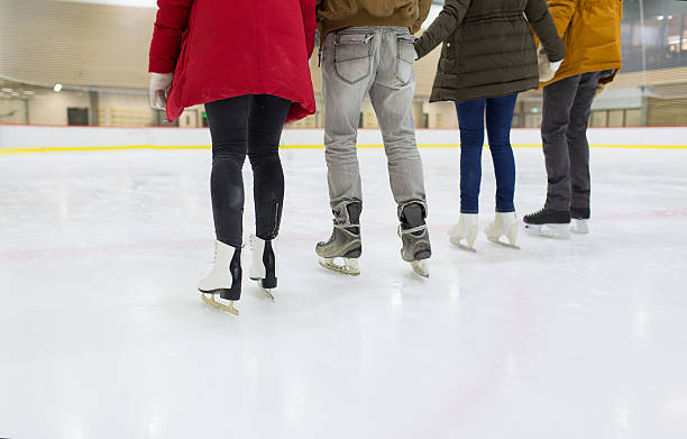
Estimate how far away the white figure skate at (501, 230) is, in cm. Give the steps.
Opposite edges: (501, 212), (501, 246)
Physical span ≈ 12.7 cm
Span in pixels = 246 - 212 = 34 px
Focal length ≈ 550 px
Depth = focal length * physical span / span in pixels = 550 * 12.7 / 34 = 205.4 cm
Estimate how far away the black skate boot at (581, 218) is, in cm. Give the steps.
Opposite edges: (581, 207), (581, 234)
Physical span ≈ 11.8 cm
Span in pixels = 234 - 207 = 27 px
Depth = focal length * physical span / span in pixels = 550 * 11.8 / 27 = 240.4 cm
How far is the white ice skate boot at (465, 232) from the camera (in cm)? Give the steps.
Opposite edges: (464, 213), (464, 249)
Physical span ≈ 13.3 cm
Span in pixels = 249 - 213 = 36 px
Depth = focal length * physical span / span in pixels = 550 * 13.3 / 36 = 203.2 cm
